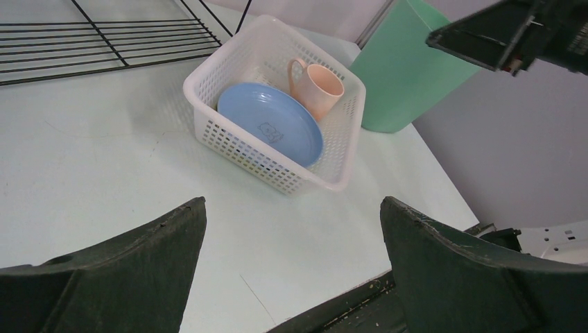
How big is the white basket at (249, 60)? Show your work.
Real size ~ 26.6 cm
Edges: (206, 60), (354, 152)
Size in the image = sqrt((354 - 206)**2 + (152 - 60)**2) = 174 px
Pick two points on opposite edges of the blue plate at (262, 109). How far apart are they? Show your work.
Real size ~ 19.5 cm
Edges: (229, 88), (322, 148)
Size in the image = sqrt((322 - 229)**2 + (148 - 88)**2) = 111 px
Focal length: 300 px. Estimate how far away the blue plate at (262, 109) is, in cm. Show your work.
Depth = focal length * real size / size in the image = 300 * 19.5 / 111 = 52.7 cm
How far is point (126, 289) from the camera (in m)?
0.080
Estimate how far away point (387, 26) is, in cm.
65.6
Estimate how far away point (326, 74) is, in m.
0.623
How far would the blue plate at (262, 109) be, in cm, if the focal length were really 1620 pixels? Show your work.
Depth = focal length * real size / size in the image = 1620 * 19.5 / 111 = 284.6 cm
